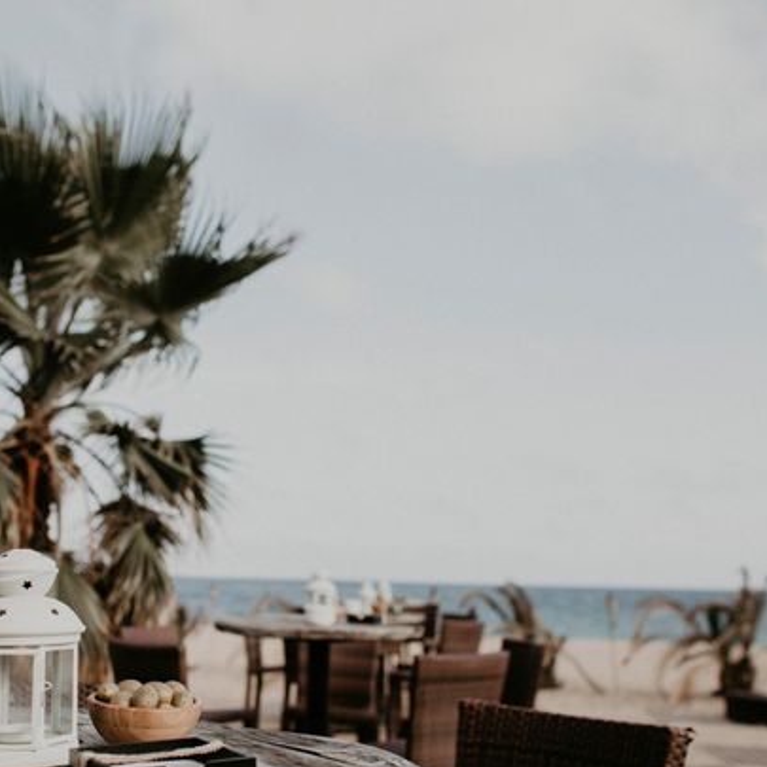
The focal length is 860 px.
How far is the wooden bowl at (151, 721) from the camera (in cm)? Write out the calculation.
Endpoints: (89, 717), (200, 717)
Physical size ≈ 16.9 cm
Size in the image = 200 - 89 = 111 px
Distance = focal length × physical size / size in the image = 860 × 16.9 / 111 = 130.9 cm
